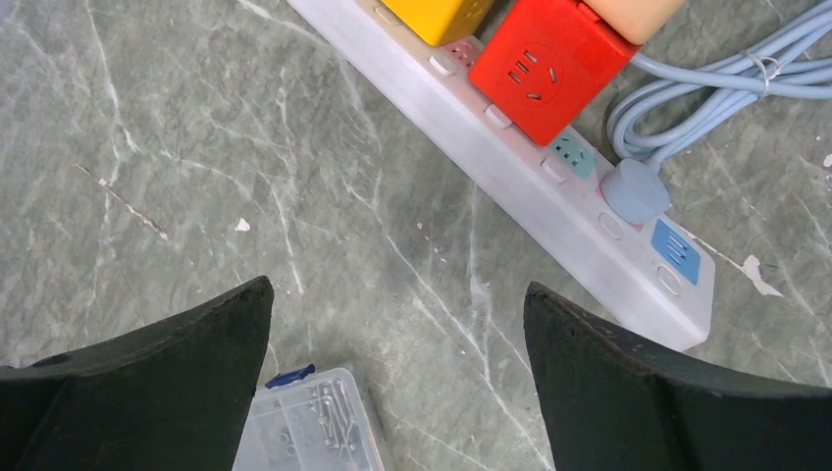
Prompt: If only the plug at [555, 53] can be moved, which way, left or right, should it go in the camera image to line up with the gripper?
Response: Left.

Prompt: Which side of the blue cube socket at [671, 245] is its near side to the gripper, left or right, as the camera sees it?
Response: Left.

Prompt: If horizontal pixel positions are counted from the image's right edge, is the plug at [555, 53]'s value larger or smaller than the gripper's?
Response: Smaller.

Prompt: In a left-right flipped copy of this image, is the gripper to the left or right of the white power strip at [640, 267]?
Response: Right.

